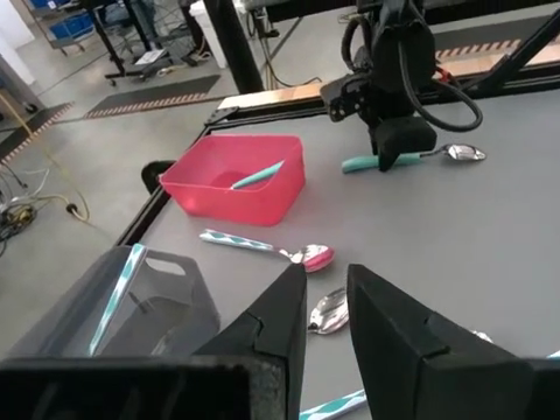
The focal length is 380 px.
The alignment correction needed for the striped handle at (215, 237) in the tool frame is 4.5in left and 5.8in down.
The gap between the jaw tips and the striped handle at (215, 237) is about 16.2in.
